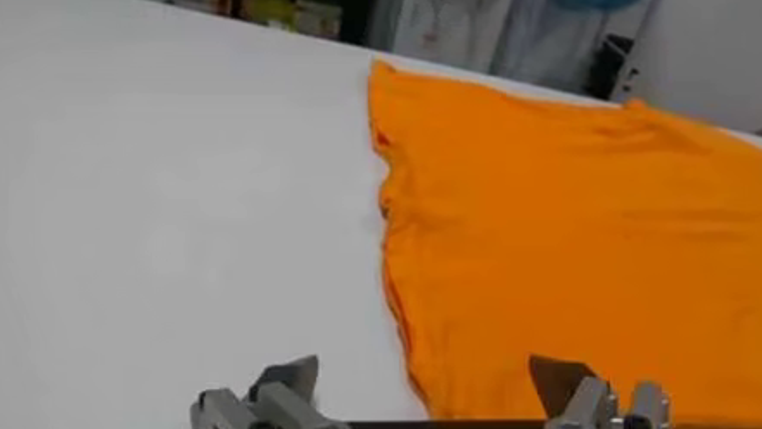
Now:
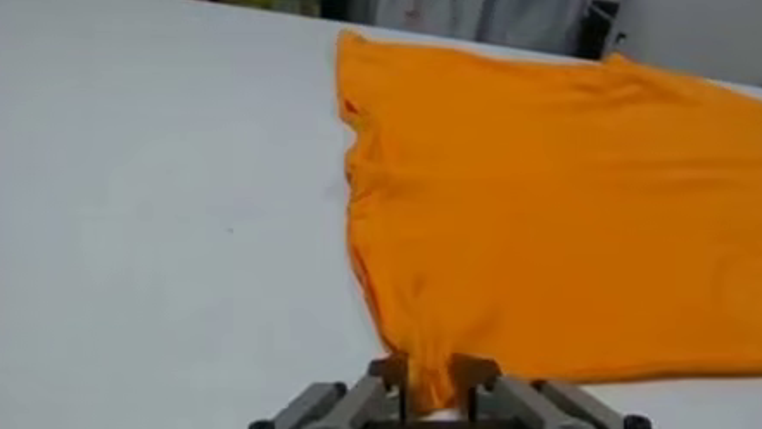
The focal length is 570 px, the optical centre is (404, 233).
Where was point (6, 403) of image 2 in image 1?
[66, 418]
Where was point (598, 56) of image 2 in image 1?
[611, 92]
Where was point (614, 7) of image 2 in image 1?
[628, 43]
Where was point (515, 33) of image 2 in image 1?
[530, 62]
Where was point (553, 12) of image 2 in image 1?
[568, 44]
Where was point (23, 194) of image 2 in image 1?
[75, 209]
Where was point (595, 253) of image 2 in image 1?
[614, 300]
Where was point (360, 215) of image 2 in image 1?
[395, 251]
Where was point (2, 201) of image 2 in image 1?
[56, 215]
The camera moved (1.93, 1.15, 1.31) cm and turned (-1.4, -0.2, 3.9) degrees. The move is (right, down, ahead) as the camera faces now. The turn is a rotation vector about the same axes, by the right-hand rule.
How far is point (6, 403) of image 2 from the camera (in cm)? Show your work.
In image 1: (66, 418)
Lens distortion: small
With the camera's turn undone = (66, 418) rotated by (1.4, 0.2, -3.9) degrees = (84, 425)
Parallax in x = 84 - 6 = 78 px
Pixels from centre = 84 - 404 = -320 px
Depth = (focal length * move right - pixels from centre * move ahead) / parallax = (570 * 1.93 - (-320) * 1.31) / 78 = (1100.1 - (-419.2)) / 78 = 1519.3 / 78 = 19.5 cm
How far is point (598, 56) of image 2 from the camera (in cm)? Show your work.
In image 1: (611, 92)
Lens distortion: small
With the camera's turn undone = (611, 92) rotated by (1.4, 0.2, -3.9) degrees = (604, 63)
Parallax in y = 63 - 56 = 7 px, too small to triangulate
Depth: about 186.3 cm
